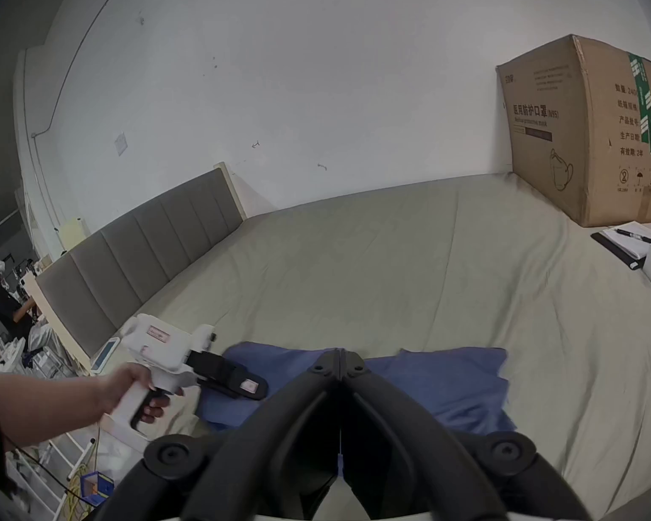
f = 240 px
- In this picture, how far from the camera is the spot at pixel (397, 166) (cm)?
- roughly 103.3 centimeters
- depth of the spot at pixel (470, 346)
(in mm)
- roughly 287 millimeters
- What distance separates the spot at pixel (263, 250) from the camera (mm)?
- roughly 842 millimeters
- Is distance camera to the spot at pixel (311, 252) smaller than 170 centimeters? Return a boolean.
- true
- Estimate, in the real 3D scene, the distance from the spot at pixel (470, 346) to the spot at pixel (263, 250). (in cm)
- roughly 71.7 centimeters
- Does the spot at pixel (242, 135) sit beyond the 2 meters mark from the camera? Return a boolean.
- false
